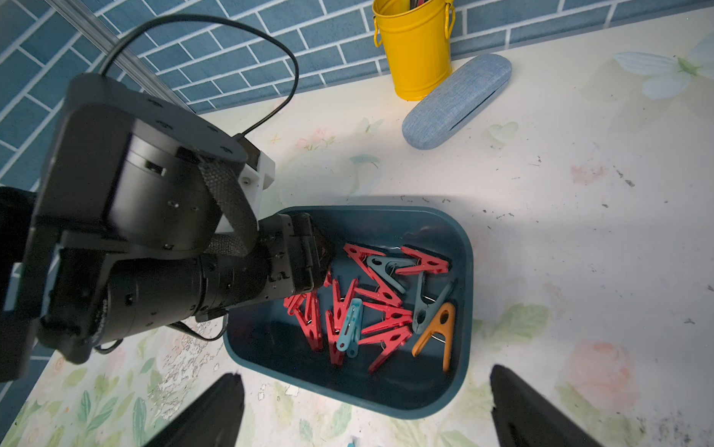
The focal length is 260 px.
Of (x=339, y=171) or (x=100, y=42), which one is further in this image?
(x=100, y=42)

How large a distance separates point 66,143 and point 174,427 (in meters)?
0.110

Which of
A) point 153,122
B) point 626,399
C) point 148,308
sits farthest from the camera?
point 626,399

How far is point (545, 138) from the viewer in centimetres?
31.1

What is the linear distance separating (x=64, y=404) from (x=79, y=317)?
481mm

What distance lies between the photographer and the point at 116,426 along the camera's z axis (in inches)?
13.41

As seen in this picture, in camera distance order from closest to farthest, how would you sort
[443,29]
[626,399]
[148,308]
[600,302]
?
1. [148,308]
2. [626,399]
3. [600,302]
4. [443,29]

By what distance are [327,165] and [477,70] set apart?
244 mm

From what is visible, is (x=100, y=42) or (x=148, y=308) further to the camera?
(x=100, y=42)

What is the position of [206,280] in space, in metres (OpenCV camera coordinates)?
(-0.098, 0.035, 0.167)

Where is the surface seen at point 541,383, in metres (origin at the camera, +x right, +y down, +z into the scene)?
(0.156, 0.126, 0.211)

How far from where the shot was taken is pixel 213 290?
17.1 centimetres

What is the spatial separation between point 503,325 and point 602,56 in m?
0.351

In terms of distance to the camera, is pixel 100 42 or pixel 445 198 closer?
pixel 445 198

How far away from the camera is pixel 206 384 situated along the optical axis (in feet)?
1.050

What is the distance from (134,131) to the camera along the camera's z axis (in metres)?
0.113

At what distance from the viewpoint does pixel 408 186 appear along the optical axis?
35.0 cm

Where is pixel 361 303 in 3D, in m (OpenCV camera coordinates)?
(0.005, 0.084, 0.286)

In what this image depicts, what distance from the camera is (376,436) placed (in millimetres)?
234

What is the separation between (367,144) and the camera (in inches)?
16.31

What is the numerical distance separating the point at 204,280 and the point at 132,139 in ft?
0.284

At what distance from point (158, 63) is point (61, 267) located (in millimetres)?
698

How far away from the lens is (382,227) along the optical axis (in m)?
0.295
